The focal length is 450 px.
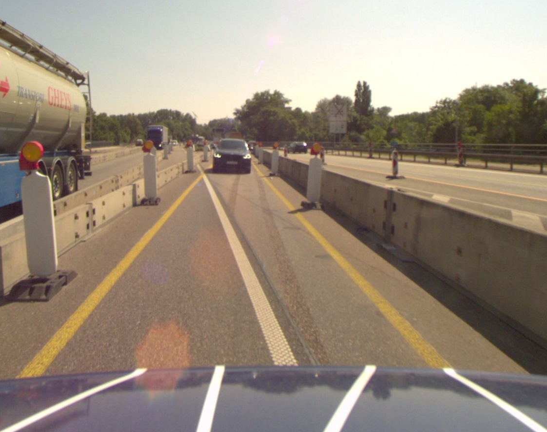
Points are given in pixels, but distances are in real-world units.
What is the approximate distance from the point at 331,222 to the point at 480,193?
8179 millimetres

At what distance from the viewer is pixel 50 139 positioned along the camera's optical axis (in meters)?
10.3

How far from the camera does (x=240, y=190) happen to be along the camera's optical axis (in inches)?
578

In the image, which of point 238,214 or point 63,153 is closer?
point 238,214

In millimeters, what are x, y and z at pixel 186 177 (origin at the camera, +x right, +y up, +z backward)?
(-3853, 1677, -19047)

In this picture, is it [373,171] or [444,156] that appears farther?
[444,156]

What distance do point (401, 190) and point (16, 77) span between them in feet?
42.0

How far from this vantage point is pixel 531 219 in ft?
36.0

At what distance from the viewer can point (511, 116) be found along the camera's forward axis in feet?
100

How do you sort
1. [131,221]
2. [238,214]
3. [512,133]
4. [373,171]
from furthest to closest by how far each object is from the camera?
[512,133]
[373,171]
[238,214]
[131,221]

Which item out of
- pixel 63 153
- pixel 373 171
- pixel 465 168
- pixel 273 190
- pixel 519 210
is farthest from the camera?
pixel 465 168

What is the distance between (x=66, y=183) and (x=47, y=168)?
3.89 ft

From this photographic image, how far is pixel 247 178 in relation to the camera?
1917 cm

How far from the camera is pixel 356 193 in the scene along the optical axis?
9108 millimetres

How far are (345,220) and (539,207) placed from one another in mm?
6109

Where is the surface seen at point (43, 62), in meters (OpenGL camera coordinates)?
(-5.71, 3.73, -9.97)

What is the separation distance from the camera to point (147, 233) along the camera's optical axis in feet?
26.3

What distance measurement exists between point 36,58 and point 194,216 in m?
5.01

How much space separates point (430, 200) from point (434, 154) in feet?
62.4

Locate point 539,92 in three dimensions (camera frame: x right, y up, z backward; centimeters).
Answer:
(1731, 831, -3079)

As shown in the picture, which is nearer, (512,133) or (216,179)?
(216,179)

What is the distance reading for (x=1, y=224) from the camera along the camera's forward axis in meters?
8.86

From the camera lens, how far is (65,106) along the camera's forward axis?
35.0 feet
